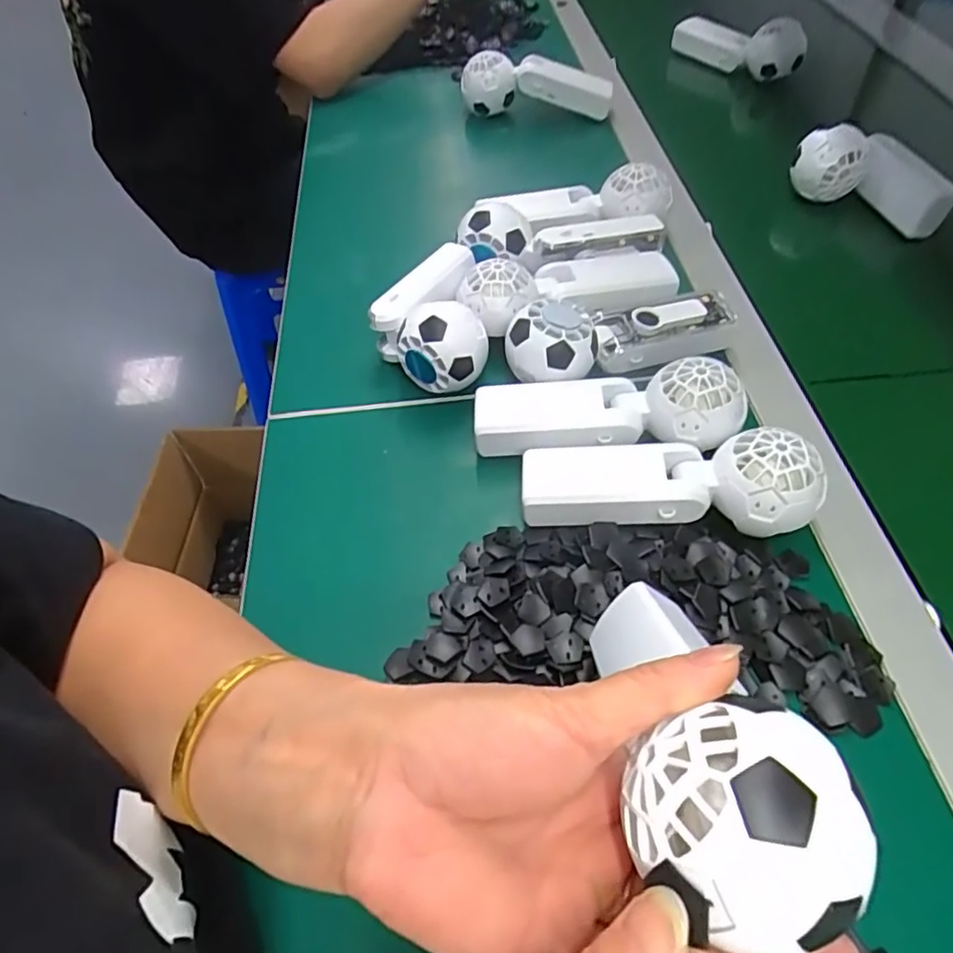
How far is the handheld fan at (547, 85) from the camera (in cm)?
70.0
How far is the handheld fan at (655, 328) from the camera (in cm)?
44.0
